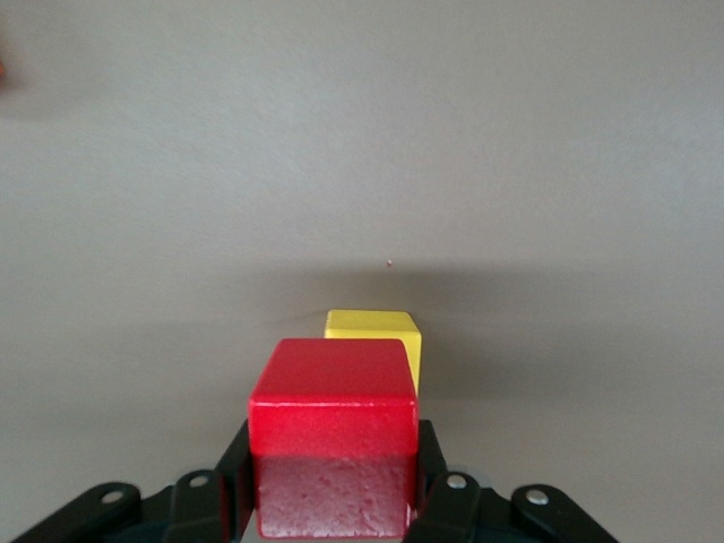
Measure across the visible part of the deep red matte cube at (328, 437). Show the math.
Real span ~ 5.0 cm
Edges: (250, 437), (416, 437)
Span in pixels = 416 - 250 = 166 px
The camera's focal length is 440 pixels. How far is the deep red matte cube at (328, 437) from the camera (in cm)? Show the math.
Distance = focal length * real span / span in pixels = 440 * 5.0 / 166 = 13.3 cm
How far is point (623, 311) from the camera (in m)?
0.275
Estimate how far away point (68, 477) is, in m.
0.278
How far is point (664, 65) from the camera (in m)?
0.249
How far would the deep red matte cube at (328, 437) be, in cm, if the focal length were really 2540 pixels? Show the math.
Distance = focal length * real span / span in pixels = 2540 * 5.0 / 166 = 76.5 cm
